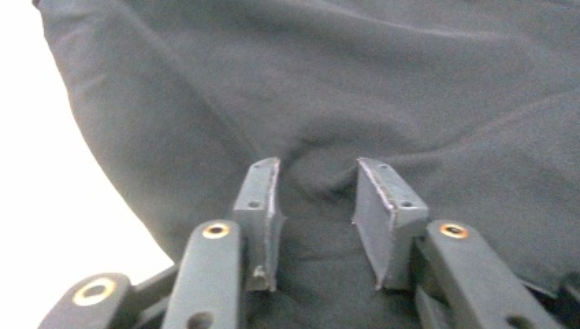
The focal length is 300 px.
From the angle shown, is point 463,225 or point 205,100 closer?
point 463,225

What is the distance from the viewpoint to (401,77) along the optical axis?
0.512 feet

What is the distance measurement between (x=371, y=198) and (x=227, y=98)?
9.0cm

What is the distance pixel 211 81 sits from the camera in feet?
0.50

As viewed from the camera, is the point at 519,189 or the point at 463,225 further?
the point at 519,189

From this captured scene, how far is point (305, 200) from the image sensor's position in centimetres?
11.6

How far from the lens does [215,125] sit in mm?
134

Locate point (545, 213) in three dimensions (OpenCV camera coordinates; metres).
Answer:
(0.092, 0.018, 0.106)

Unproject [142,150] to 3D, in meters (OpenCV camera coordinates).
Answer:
(-0.060, -0.006, 0.122)

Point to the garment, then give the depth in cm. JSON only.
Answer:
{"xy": [342, 82], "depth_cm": 15.8}

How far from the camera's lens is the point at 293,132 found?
129mm

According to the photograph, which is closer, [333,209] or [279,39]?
[333,209]

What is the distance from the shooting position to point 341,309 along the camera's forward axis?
0.291 feet

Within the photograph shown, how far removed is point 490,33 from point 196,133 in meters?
0.17

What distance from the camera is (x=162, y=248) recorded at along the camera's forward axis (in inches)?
3.91

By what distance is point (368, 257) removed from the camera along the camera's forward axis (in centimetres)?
9.2

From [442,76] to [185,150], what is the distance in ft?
0.44

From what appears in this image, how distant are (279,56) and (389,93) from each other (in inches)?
2.46
